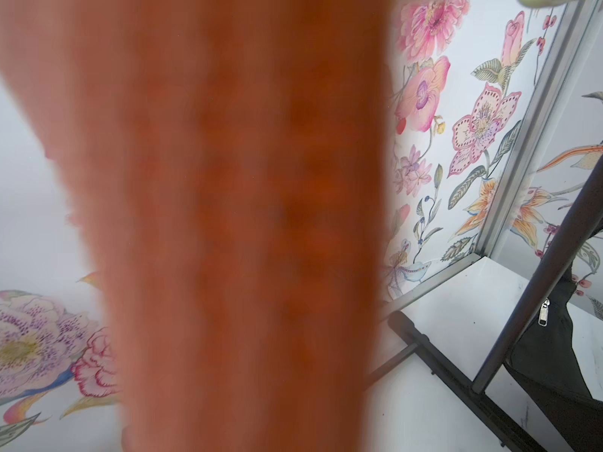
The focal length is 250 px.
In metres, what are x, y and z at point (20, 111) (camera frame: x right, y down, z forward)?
(-0.204, -0.077, 0.171)

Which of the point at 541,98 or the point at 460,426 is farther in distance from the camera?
the point at 541,98

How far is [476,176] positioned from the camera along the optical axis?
1.794 ft

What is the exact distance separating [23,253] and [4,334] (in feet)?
0.279

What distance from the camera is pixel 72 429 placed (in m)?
0.302

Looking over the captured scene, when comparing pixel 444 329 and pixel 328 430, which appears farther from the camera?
pixel 444 329

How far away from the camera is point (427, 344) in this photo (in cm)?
44.7

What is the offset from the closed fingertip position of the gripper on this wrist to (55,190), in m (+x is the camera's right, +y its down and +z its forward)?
(-0.201, -0.077, 0.104)

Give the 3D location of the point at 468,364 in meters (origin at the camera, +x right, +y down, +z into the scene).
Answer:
(0.277, 0.217, 0.443)

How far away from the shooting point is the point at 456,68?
38.5cm

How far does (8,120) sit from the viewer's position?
0.558 feet

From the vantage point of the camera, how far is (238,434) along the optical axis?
0.097 metres

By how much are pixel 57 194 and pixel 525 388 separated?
1.716 feet

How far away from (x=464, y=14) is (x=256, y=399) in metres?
0.476

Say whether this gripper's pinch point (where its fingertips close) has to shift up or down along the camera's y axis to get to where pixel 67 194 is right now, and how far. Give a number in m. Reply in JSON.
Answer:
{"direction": "up", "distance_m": 0.074}

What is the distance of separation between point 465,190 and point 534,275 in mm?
313

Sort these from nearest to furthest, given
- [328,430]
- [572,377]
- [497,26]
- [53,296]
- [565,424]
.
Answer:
1. [328,430]
2. [53,296]
3. [565,424]
4. [572,377]
5. [497,26]

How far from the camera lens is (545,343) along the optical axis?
358 millimetres

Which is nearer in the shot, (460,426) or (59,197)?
(59,197)

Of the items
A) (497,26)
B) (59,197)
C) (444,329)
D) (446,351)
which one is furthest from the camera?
(444,329)

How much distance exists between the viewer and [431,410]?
39.2 cm

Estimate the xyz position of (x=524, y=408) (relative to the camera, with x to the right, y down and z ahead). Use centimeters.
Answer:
(32.3, 24.8, 39.2)

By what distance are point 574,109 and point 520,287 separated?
334 millimetres

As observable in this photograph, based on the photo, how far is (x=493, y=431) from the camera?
369mm

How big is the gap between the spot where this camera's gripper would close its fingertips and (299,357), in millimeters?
24

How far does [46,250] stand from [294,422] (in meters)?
0.266

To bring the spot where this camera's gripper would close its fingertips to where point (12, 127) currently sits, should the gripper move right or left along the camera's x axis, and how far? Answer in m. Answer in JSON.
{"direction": "left", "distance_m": 0.206}
